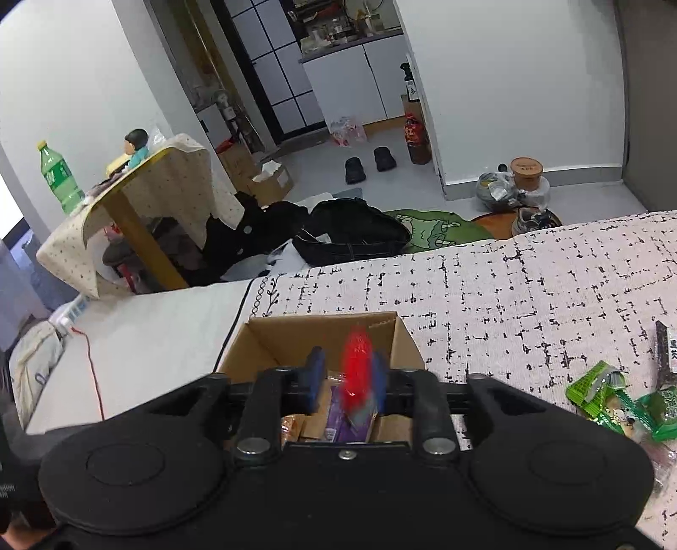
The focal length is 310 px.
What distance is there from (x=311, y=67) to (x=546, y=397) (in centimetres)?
250.2

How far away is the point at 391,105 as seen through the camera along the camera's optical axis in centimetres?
214.1

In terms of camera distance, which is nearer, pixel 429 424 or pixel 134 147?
pixel 429 424

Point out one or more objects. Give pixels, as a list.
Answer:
- blurred red packet (358, 364)

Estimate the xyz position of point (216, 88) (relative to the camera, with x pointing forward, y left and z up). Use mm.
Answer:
(2439, 1260, 1833)

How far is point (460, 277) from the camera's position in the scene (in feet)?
1.213

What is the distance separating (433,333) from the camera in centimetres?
33.1

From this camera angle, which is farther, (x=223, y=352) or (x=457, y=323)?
(x=223, y=352)

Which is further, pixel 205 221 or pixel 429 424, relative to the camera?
pixel 205 221

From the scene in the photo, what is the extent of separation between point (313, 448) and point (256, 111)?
3.292 m

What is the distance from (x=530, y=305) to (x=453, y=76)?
1049mm

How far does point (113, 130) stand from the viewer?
1171mm

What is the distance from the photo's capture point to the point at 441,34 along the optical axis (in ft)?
2.792

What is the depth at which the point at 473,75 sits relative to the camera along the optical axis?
3.090 ft

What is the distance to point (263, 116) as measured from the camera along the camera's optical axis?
109.76 inches

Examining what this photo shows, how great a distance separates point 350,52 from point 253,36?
114.5 centimetres

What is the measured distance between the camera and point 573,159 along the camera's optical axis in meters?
1.060

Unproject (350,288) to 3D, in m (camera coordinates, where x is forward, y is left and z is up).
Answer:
(0.422, -0.004, -0.012)
